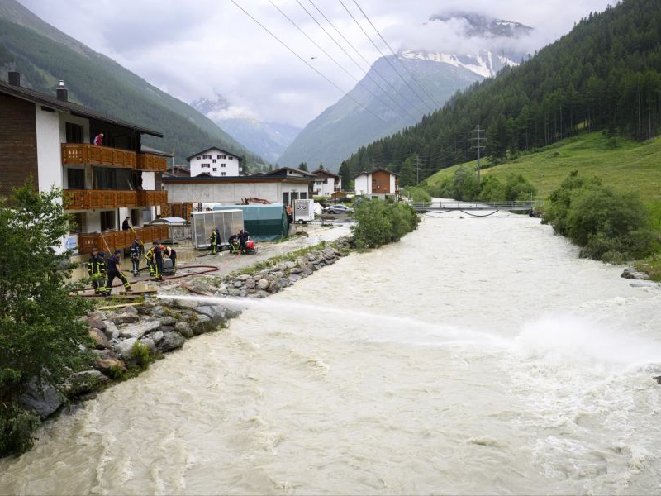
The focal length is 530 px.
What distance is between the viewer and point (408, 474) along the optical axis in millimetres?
10048

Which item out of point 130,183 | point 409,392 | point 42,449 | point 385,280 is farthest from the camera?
point 130,183

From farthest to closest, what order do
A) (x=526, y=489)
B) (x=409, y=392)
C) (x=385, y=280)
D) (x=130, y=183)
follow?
(x=130, y=183), (x=385, y=280), (x=409, y=392), (x=526, y=489)

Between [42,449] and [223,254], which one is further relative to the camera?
[223,254]

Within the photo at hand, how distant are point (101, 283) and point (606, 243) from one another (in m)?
31.6

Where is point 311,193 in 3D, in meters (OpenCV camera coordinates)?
(-2.89, -8.08, 79.77)

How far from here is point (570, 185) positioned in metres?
58.5

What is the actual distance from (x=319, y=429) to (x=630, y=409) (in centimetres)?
739

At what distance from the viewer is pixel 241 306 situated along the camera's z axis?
2312 centimetres

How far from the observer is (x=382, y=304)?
2512 cm

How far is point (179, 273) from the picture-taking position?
2812 centimetres

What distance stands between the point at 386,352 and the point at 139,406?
25.2ft

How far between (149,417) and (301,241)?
33.4 meters

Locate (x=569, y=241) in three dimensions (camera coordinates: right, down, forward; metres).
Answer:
(21.43, -0.55, 47.36)

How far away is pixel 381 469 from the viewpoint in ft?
33.6

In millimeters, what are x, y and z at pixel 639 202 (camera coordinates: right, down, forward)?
(21343, -3161, 36356)

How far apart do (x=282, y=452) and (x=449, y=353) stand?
7.64m

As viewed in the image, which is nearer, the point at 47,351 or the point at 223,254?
the point at 47,351

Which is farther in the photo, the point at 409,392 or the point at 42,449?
the point at 409,392

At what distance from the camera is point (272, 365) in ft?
53.6

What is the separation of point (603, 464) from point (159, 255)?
20.9 m

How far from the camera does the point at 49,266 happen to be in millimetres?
12196

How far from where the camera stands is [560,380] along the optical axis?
47.4 feet
